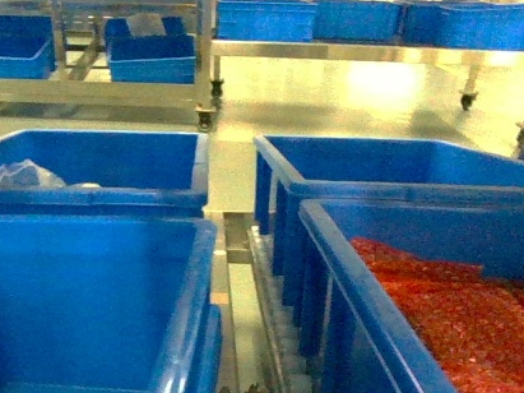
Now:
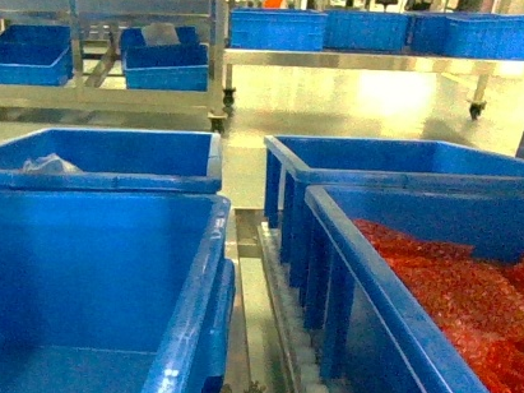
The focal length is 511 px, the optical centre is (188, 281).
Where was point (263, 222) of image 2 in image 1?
[253, 227]
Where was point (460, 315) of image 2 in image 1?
[474, 351]
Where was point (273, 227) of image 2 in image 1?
[264, 233]
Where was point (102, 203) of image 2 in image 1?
[72, 228]
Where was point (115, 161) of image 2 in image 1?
[96, 164]
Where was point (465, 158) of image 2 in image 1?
[469, 163]
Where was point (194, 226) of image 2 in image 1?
[177, 254]
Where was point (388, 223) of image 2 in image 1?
[389, 240]
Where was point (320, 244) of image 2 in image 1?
[316, 262]
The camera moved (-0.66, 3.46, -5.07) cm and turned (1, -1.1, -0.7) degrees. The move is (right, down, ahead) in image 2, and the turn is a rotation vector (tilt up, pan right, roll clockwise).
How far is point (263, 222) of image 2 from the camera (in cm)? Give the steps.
In image 1: (253, 227)
Lens distortion: small
Without the rotation = (253, 227) rotated by (-1, 1.1, 0.7) degrees = (263, 237)
Disparity in y = 237 − 222 = 15 px
Pixels from centre = 237 − 281 = -44 px
Depth = (focal length × move down − pixels from centre × move ahead) / disparity = (511 × 3.46 − (-44) × (-5.07)) / 15 = (1768.06 − 223.08) / 15 = 1544.98 / 15 = 103.0 cm
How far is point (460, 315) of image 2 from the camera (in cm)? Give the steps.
In image 1: (474, 351)
Lens distortion: small
Without the rotation = (474, 351) rotated by (-1, 1.1, 0.7) degrees = (487, 365)
Disparity in y = 365 − 315 = 50 px
Pixels from centre = 365 − 281 = 84 px
Depth = (focal length × move down − pixels from centre × move ahead) / disparity = (511 × 3.46 − 84 × (-5.07)) / 50 = (1768.06 − (-425.88)) / 50 = 2193.94 / 50 = 43.9 cm
